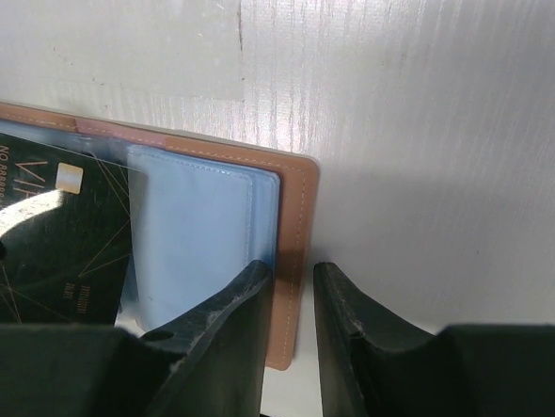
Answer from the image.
Q1. Along the approach direction, how far must the gripper still advance to reach the black VIP card?
1. 11 millimeters 2. 89 millimeters 3. 22 millimeters 4. 44 millimeters
A1. 1. 11 millimeters

Q2. Sideways distance, fingertips to the black VIP card?
1. right 92 millimeters 2. left 92 millimeters
A2. 2. left 92 millimeters

